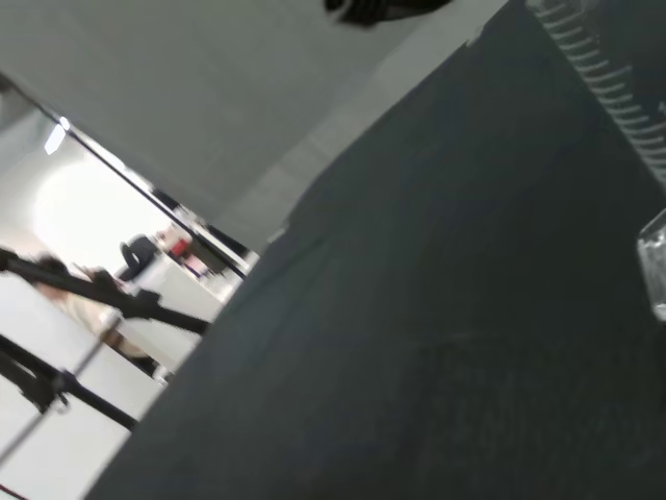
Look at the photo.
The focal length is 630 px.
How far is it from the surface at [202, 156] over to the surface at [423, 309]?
About 1.61 m.
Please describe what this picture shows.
The picture shows a tilted view of a mostly bare dark surface beside a grey panel, with clear ridged objects at the right edge and black bars in front of a bright, blurred room at the left.
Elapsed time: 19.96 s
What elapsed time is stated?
19.96 s
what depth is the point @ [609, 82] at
About 0.32 m.
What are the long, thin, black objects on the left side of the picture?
Black bars or poles.
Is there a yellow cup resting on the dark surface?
No, there is no yellow cup on the dark surface.
